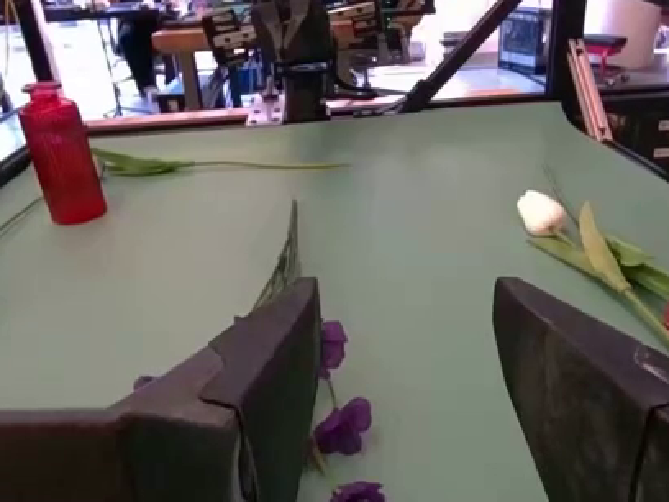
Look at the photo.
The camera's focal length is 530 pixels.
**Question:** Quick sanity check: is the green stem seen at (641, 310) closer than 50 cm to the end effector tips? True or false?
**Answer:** True.

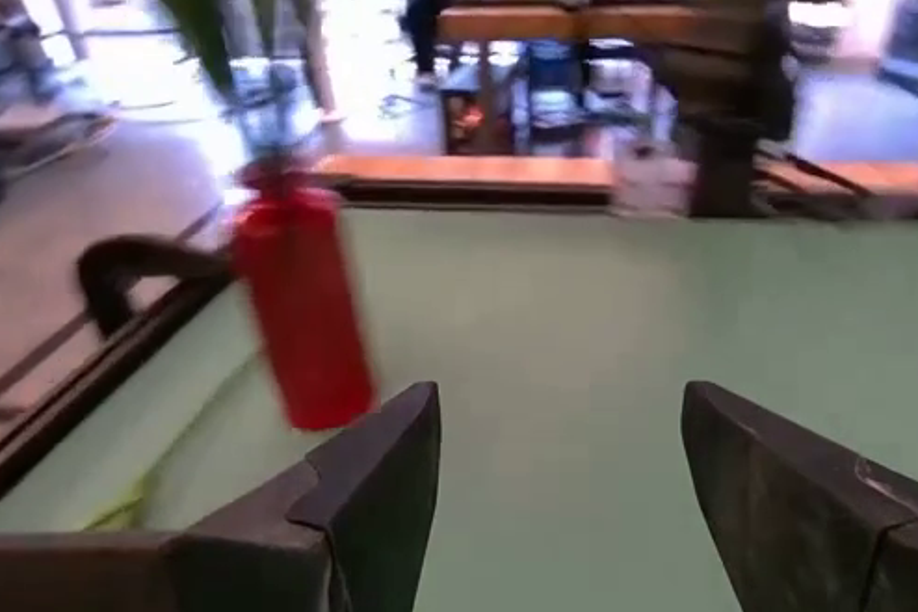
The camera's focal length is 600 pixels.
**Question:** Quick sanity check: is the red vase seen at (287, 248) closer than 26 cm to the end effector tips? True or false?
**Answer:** True.

